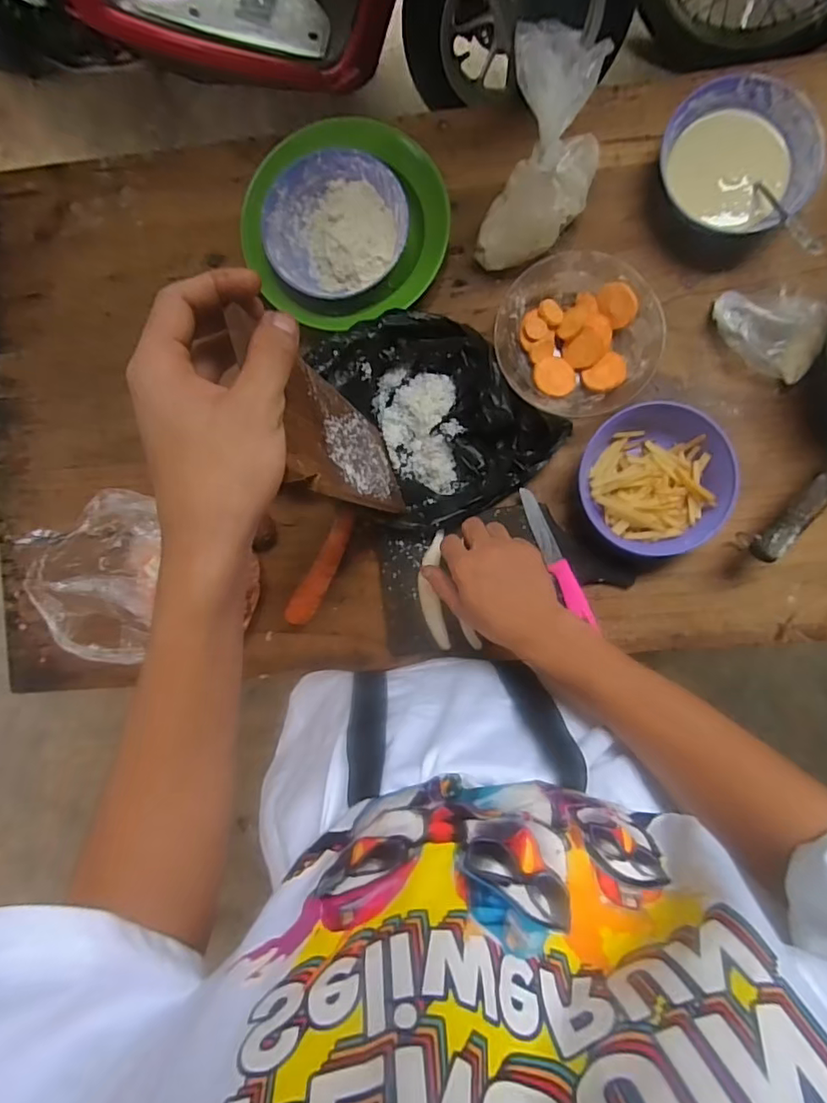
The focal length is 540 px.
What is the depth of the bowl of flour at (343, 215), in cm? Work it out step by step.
Edges: (332, 148), (332, 301)
True size: about 16.1 cm
Size in pixels = 301 - 148 = 153 px
Distance from the camera = focal length * true size / size in pixels = 540 * 16.1 / 153 = 56.8 cm
